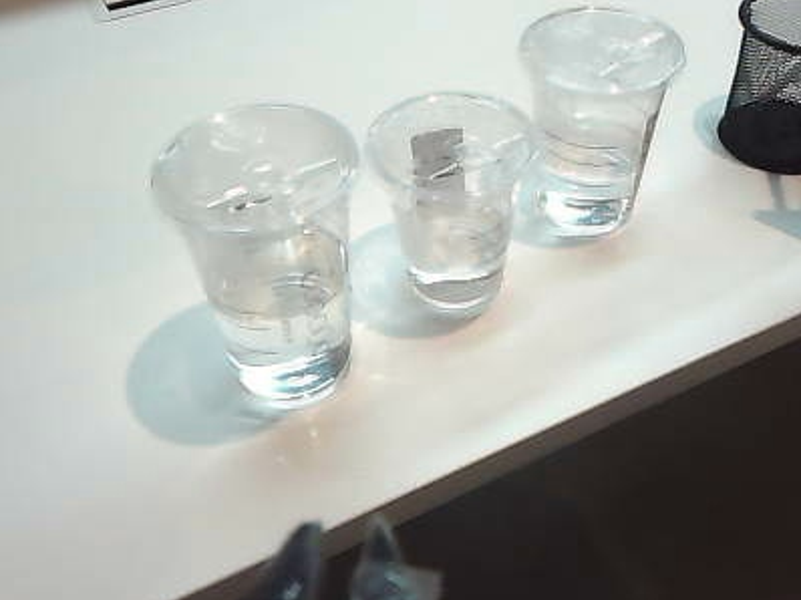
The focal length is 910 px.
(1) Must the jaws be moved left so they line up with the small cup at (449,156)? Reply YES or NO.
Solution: NO
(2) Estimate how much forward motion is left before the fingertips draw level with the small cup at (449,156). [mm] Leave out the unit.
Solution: 377
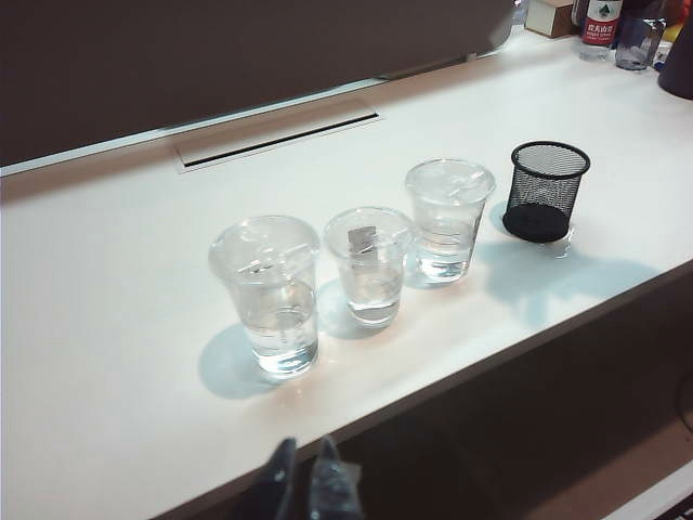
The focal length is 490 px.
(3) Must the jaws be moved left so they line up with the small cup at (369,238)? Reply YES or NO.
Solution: NO
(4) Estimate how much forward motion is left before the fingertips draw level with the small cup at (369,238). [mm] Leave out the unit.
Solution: 378
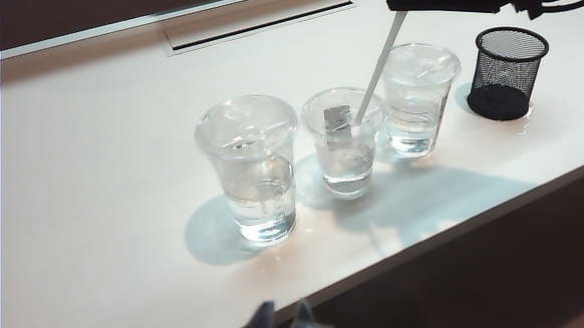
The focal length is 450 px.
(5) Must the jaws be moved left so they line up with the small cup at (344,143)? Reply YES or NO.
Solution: NO
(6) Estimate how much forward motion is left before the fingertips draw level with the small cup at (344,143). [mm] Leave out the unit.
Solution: 342
